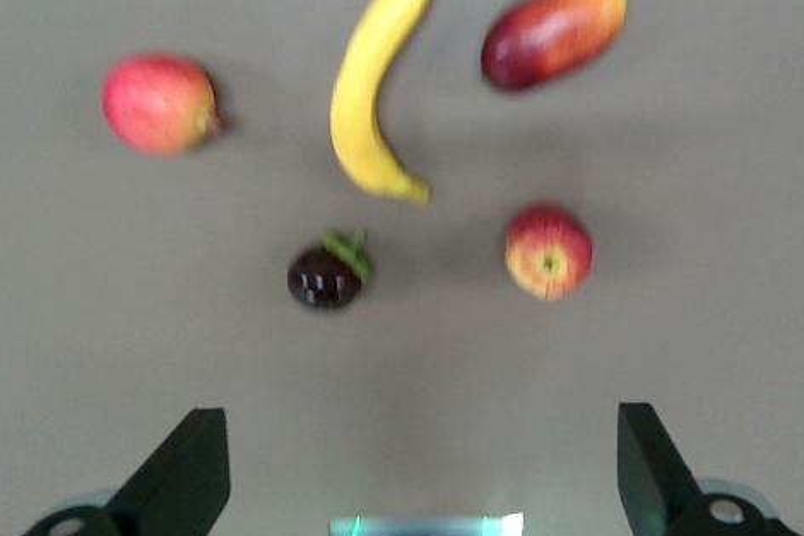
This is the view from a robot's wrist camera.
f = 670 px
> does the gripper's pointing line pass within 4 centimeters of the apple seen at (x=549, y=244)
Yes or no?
no
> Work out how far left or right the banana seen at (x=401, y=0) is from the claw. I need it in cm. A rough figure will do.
left: 4
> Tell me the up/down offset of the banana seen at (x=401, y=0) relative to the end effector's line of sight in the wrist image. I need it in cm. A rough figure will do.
up: 16
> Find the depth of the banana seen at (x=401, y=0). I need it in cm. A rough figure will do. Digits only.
49
